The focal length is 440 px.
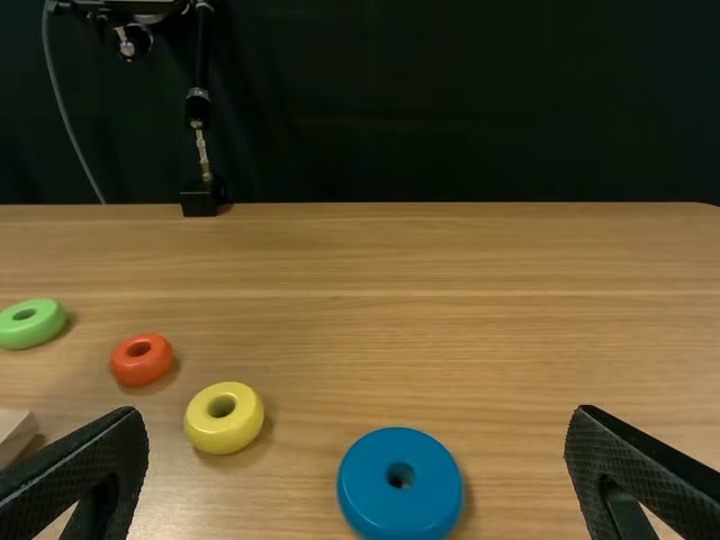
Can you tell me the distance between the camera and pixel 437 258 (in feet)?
1.569

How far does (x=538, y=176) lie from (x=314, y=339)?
0.525 meters

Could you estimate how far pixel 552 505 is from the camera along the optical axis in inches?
9.29

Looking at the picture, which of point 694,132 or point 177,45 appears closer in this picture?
point 177,45

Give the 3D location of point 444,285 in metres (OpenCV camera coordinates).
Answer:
(0.091, 0.013, 0.432)

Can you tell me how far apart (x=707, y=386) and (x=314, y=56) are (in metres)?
0.602

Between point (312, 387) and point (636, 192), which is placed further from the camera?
point (636, 192)

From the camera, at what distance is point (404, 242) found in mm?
513

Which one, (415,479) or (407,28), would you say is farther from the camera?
(407,28)

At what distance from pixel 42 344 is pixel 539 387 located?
1.308 ft

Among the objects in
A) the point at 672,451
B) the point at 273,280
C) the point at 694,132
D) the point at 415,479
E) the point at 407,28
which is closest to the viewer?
the point at 672,451

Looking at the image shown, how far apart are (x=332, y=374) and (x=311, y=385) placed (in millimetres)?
19

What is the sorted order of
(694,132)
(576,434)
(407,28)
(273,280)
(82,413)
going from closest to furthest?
(576,434), (82,413), (273,280), (407,28), (694,132)

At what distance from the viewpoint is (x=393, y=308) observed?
399mm

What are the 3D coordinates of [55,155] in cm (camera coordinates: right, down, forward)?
(-48.6, -19.0, 70.7)

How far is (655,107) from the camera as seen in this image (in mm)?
651

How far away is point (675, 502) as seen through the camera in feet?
0.205

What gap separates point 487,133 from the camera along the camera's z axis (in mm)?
678

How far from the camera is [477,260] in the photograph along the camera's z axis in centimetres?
47.1

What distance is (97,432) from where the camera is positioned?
80 millimetres

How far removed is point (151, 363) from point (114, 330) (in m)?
0.090

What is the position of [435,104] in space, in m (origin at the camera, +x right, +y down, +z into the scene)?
(0.126, -0.255, 0.661)

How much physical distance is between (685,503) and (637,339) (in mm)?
348
